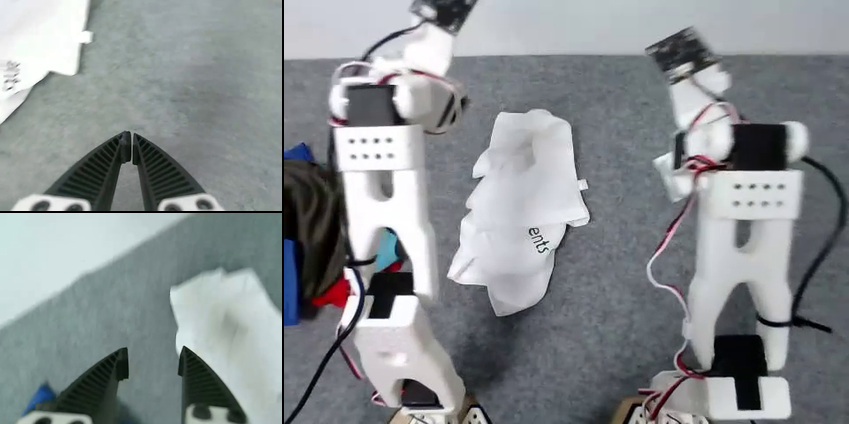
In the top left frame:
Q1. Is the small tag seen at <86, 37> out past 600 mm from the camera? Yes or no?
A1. no

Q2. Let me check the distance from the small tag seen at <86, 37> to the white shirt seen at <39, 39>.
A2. 59 mm

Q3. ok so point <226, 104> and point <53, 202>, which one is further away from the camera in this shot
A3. point <226, 104>

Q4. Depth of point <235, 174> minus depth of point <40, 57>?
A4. 62 mm

